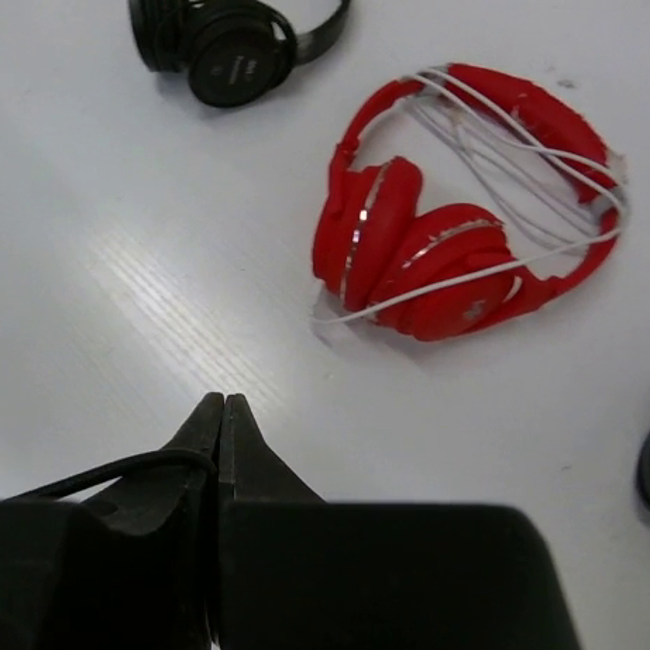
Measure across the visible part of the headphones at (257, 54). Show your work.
Physical span ≈ 13.0 cm
Endpoints: (140, 54), (322, 54)
Span in the image = 322 - 140 = 182 px
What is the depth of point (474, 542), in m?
0.03
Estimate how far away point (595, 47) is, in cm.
39.5
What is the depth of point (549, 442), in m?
0.34
